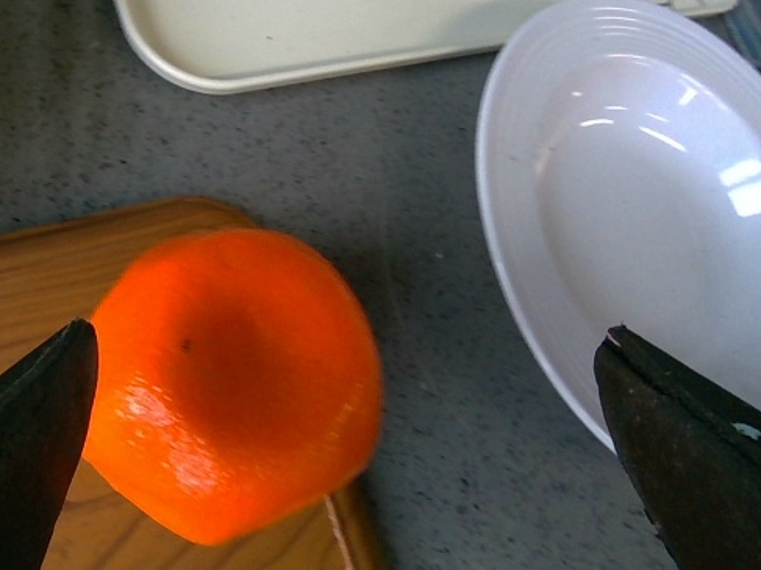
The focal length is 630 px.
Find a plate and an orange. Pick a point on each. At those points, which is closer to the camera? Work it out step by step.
Plate: pixel (635, 139), depth ~ 29.8 cm
Orange: pixel (238, 409), depth ~ 13.0 cm
Depths: 13.0 < 29.8
Closer: orange
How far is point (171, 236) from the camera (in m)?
0.204
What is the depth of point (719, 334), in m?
0.277
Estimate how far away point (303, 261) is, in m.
0.153
